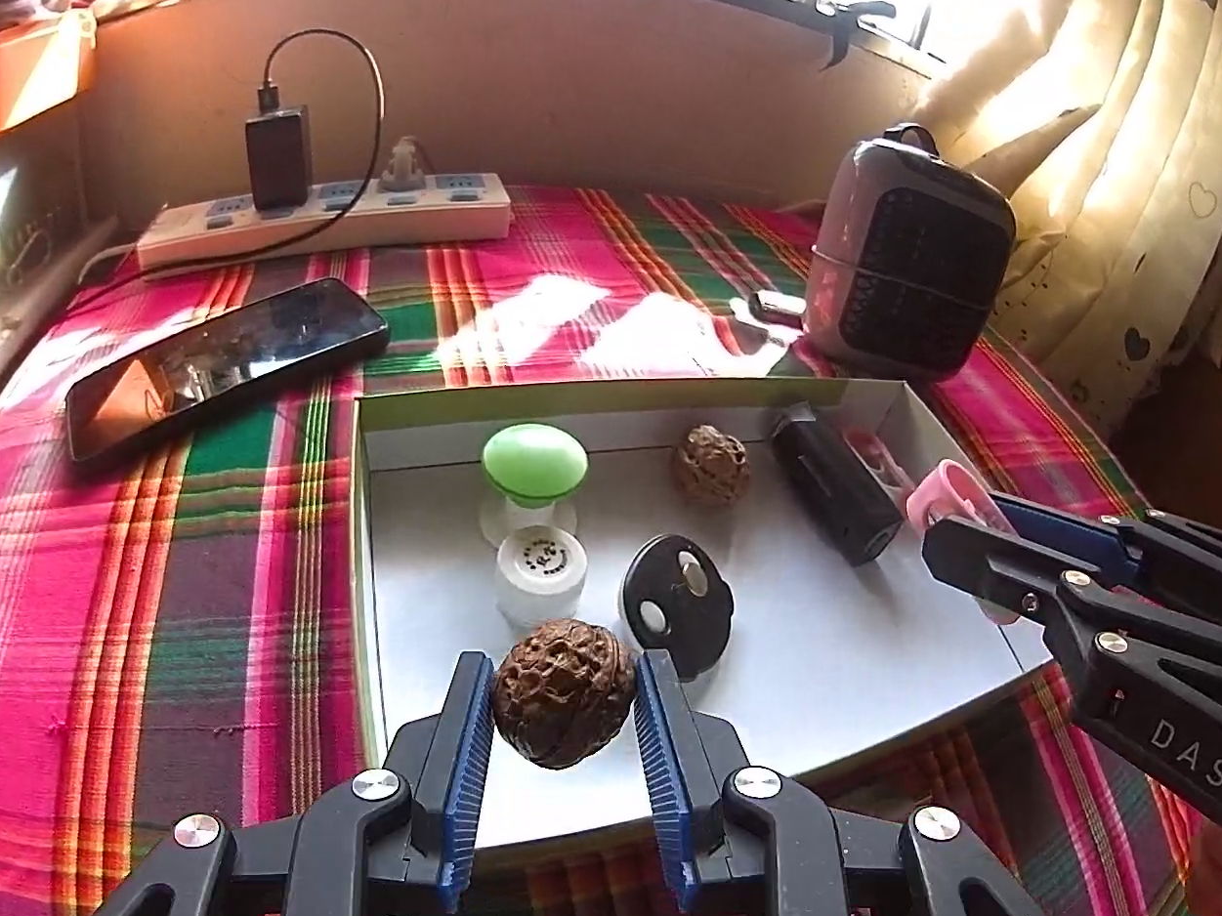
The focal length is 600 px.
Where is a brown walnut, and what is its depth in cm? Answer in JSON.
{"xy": [560, 704], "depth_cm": 10.5}
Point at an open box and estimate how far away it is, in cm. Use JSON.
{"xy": [817, 683], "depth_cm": 17.8}
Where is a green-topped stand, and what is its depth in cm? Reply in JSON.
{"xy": [535, 458], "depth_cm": 18.5}
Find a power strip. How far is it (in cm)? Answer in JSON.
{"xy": [415, 223], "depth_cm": 34.0}
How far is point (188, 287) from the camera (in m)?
0.30
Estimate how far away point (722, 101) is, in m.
0.44
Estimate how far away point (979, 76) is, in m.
0.34
